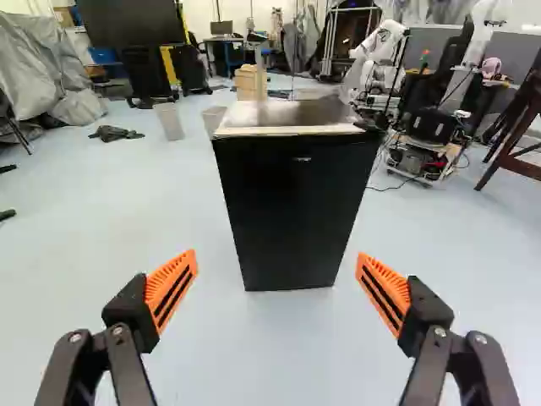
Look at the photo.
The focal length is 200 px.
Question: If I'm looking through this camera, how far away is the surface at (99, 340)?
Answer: Roughly 10 centimeters

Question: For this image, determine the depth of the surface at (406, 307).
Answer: Roughly 12 centimeters

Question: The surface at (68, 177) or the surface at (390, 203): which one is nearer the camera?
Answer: The surface at (390, 203)

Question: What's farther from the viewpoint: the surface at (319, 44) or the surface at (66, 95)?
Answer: The surface at (319, 44)

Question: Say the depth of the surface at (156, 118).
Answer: Roughly 339 centimeters

